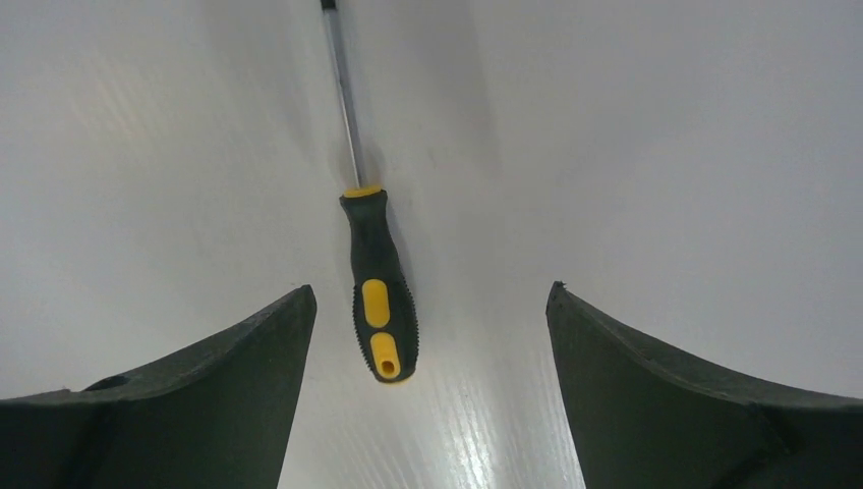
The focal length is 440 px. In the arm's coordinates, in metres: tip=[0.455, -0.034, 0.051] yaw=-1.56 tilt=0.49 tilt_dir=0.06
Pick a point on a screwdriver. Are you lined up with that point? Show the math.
Screwdriver: pixel (385, 313)
Going straight down, the gripper lands at: (434, 245)
Error right in the image ~ -0.019 m
Error up in the image ~ -0.021 m
Image right, in the arm's axes = (cos(yaw), sin(yaw)) = (cos(-1.56), sin(-1.56)) = (0.011, -1.000)
Image up, in the arm's axes = (-sin(yaw), cos(yaw)) = (1.000, 0.011)
Move = error right * image right + error up * image up = -0.019 * (0.011, -1.000) + (-0.021) * (1.000, 0.011) = (-0.021, 0.019) m
New position = tip + move = (0.455, -0.034) + (-0.021, 0.019) = (0.434, -0.015) m
Length of the move = sqrt((-0.021)**2 + 0.019**2) = 0.028 m
Lined up (within 0.02 m)? 0.028 >= 0.02, so no
